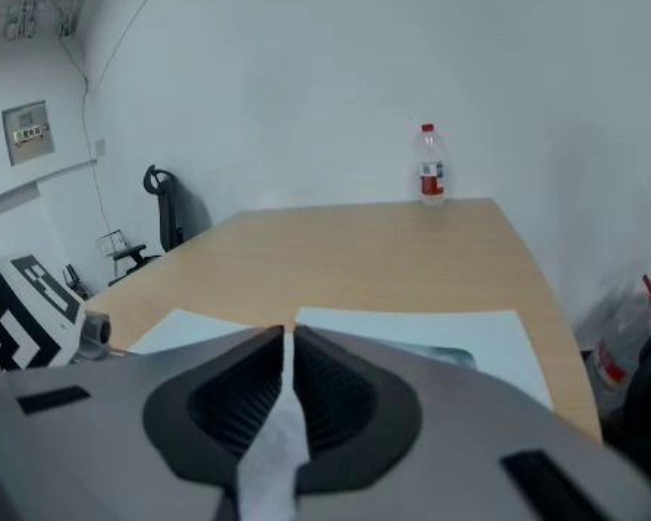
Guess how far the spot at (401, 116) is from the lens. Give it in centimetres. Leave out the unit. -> 55.8
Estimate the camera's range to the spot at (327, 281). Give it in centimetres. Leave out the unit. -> 42.4
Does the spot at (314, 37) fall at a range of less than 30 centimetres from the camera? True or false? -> False.
